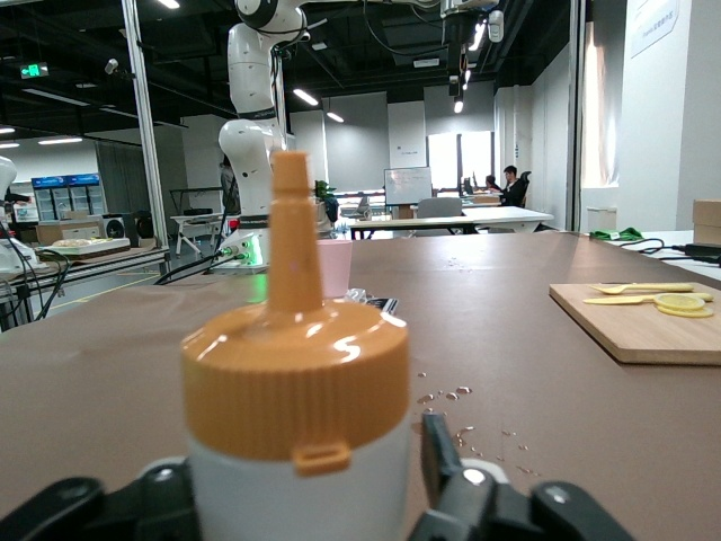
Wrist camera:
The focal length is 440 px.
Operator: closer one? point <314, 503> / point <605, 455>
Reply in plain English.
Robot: Point <314, 503> is closer to the camera.
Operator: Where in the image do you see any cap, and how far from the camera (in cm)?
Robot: <296, 378>, 7.4 centimetres
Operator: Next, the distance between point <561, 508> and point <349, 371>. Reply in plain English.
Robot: 6.3 centimetres
